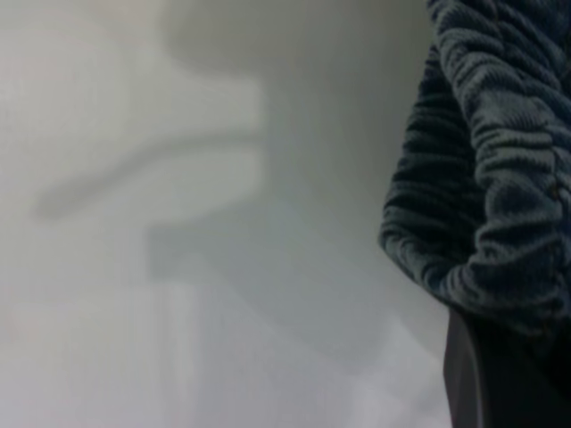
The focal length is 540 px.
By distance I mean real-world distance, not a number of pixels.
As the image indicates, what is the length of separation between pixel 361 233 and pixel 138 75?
0.095 meters

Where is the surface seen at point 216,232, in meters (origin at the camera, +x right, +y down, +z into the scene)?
(-0.027, 0.004, 0.196)

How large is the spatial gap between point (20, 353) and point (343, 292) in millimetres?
117

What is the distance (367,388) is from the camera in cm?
20.1

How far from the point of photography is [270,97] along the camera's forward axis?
0.191 meters

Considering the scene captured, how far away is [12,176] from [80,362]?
69 mm

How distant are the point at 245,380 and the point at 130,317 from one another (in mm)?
47

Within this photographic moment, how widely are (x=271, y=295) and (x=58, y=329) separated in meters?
0.076

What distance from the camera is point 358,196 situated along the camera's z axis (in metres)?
0.196

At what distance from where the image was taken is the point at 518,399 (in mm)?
88

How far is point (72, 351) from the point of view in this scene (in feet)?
0.640

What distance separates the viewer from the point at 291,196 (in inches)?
7.70

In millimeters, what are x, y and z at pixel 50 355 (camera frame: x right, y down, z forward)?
(-85, 48, 195)

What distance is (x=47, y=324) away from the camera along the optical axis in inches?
7.66

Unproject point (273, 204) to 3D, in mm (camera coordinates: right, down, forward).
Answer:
(-7, -6, 196)

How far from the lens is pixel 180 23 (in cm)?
18.7

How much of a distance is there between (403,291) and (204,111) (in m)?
0.097

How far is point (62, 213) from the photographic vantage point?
0.193 m
